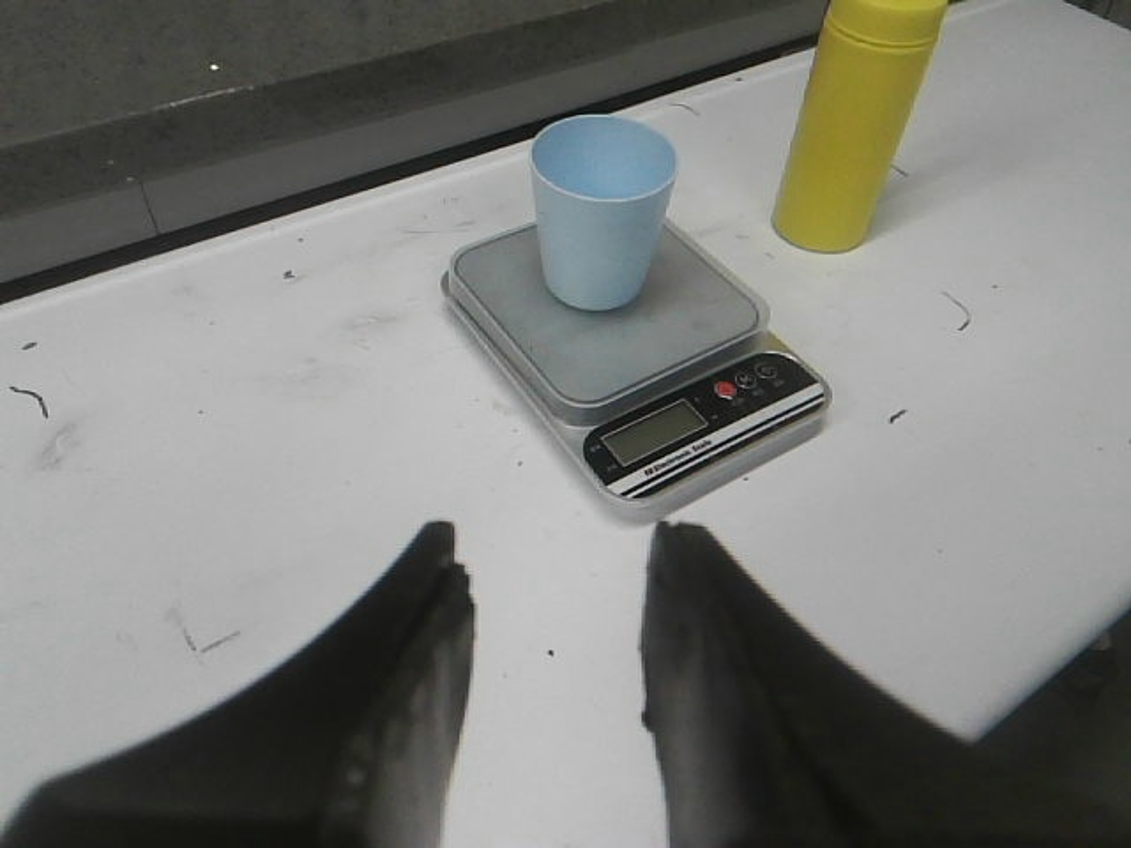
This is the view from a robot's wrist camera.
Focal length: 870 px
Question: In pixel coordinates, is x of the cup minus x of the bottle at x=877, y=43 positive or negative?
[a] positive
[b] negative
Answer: b

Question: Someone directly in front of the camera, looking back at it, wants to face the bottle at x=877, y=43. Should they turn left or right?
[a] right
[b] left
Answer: b

